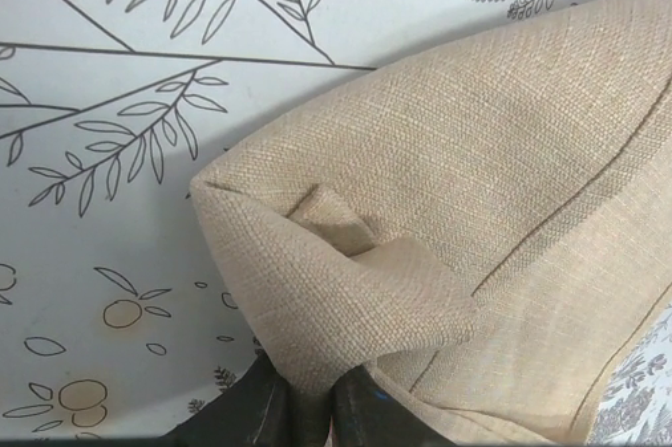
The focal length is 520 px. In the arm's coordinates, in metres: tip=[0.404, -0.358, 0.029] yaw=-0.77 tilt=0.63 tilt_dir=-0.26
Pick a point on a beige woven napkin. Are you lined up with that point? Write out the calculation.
Beige woven napkin: pixel (469, 223)
Spot straight below the gripper: (299, 337)
Offset right in the image ≈ 0.046 m
Offset up in the image ≈ 0.033 m
Image right, in the arm's axes = (cos(yaw), sin(yaw)) = (cos(-0.77), sin(-0.77)) = (0.718, -0.696)
Image up, in the arm's axes = (-sin(yaw), cos(yaw)) = (0.696, 0.718)
Move = offset right × image right + offset up × image up = 0.046 × (0.718, -0.696) + 0.033 × (0.696, 0.718) = (0.056, -0.008) m
Goal = tip + move = (0.404, -0.358) + (0.056, -0.008) = (0.460, -0.366) m
Length of the move = √(0.056² + (-0.008)²) = 0.057 m
Lined up (within 0.02 m)? 0.057 ≥ 0.02, so no
